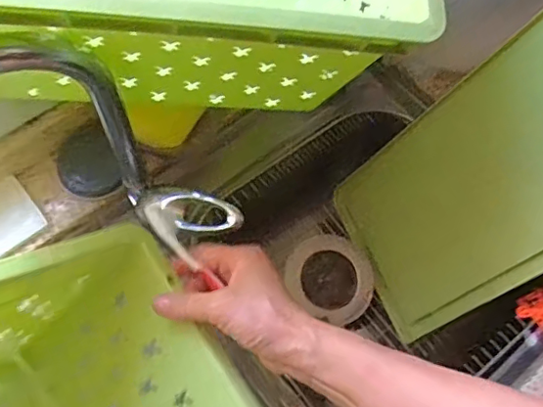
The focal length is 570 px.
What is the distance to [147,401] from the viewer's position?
0.491 m

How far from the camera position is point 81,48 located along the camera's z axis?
1.287 feet

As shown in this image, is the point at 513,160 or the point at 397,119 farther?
the point at 397,119

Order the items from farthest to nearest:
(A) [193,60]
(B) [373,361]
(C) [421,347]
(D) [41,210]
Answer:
(C) [421,347]
(D) [41,210]
(A) [193,60]
(B) [373,361]

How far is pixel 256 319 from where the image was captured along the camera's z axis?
412 mm

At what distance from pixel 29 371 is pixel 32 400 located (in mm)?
26

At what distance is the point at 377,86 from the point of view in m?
0.699

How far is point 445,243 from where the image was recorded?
690 mm

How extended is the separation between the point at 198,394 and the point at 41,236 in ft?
0.823

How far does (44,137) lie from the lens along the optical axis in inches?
23.20

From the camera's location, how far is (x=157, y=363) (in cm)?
48.3

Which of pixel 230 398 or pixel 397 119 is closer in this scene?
pixel 230 398

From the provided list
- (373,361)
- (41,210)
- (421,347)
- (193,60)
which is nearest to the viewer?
(373,361)

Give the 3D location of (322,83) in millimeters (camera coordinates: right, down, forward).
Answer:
(44, -105, 495)

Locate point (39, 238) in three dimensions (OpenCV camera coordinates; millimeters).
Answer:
(-243, 36, 592)

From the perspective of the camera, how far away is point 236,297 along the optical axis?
416 mm

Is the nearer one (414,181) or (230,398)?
(230,398)

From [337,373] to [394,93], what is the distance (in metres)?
0.415

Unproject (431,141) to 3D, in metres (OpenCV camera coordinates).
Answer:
(0.196, -0.076, 0.695)

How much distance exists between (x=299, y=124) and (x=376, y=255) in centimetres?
19.9

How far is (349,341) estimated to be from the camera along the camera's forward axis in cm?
40.0

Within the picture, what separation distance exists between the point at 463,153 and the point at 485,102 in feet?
0.208

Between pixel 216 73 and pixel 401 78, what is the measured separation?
12.31 inches
